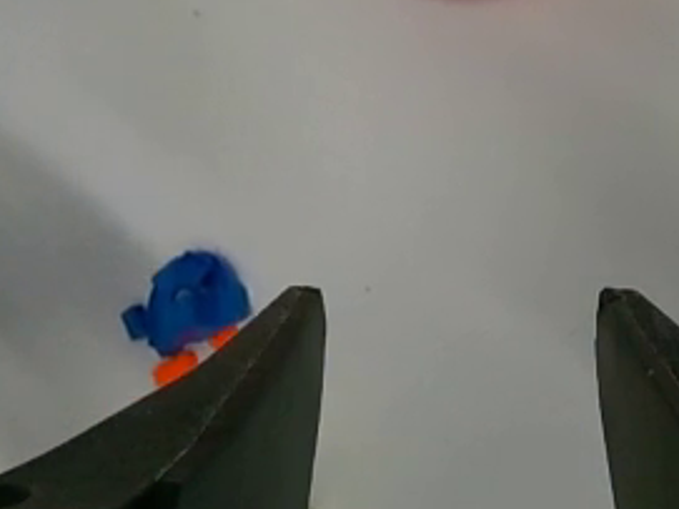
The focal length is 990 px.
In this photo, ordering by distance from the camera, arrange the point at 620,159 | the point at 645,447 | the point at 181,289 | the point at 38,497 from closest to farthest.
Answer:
the point at 38,497
the point at 645,447
the point at 620,159
the point at 181,289

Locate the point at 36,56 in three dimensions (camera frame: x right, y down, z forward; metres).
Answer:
(-0.163, -0.108, 0.552)

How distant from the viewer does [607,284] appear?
36.8 cm

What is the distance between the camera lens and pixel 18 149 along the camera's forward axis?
0.563 metres

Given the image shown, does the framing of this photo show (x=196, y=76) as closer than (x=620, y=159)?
No

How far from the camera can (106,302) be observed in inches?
20.73

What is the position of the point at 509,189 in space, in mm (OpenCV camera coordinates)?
(68, -26, 390)

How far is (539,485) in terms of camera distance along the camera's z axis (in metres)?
0.389

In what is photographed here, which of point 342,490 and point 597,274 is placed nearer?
point 597,274

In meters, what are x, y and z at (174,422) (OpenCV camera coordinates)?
(-0.015, 0.016, 0.098)

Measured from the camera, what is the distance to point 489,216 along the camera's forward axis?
39.6 centimetres

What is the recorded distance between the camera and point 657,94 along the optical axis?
0.353m

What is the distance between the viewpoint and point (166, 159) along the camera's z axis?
1.635ft

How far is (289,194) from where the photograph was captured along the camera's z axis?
1.495 feet

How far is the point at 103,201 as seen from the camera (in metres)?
0.526

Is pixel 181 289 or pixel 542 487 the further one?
pixel 181 289

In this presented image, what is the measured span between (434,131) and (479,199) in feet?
0.116

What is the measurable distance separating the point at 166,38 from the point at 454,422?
0.236 m

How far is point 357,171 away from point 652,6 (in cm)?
14.7

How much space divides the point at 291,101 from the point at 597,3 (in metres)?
0.151

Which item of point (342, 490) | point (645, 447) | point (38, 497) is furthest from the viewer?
point (342, 490)

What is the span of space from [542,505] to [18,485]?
0.332 m

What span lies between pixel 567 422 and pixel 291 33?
0.692 ft
